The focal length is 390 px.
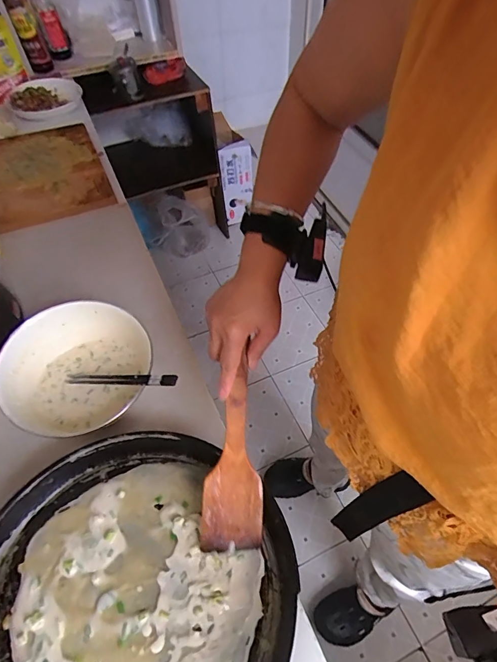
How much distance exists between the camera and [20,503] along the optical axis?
1.503 feet

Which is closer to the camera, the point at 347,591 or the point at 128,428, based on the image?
the point at 128,428

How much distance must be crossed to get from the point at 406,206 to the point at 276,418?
1138 millimetres

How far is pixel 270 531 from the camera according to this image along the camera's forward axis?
43.6cm

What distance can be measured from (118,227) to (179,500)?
0.607m

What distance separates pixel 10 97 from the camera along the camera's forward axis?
1.116 m

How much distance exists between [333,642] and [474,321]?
1072 mm

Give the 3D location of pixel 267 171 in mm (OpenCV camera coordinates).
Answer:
(22, -174, 439)

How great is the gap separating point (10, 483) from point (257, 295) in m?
0.411

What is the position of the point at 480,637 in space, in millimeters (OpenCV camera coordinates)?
(166, 219, 265)

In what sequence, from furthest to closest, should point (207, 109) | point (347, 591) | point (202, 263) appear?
point (202, 263), point (207, 109), point (347, 591)

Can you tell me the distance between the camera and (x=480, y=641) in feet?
0.863

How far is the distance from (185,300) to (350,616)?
3.990ft

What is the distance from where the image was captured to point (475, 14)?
0.182m

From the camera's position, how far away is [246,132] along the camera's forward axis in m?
1.799

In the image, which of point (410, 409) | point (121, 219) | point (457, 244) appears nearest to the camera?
point (457, 244)

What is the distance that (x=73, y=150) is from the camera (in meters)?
0.958

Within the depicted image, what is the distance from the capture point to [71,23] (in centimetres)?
122.4

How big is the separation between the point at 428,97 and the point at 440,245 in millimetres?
78

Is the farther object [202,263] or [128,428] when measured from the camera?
[202,263]

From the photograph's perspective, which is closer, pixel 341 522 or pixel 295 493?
pixel 341 522

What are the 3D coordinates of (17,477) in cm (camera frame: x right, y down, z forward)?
(-30.3, 19.4, 53.0)

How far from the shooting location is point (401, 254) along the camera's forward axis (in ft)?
0.756
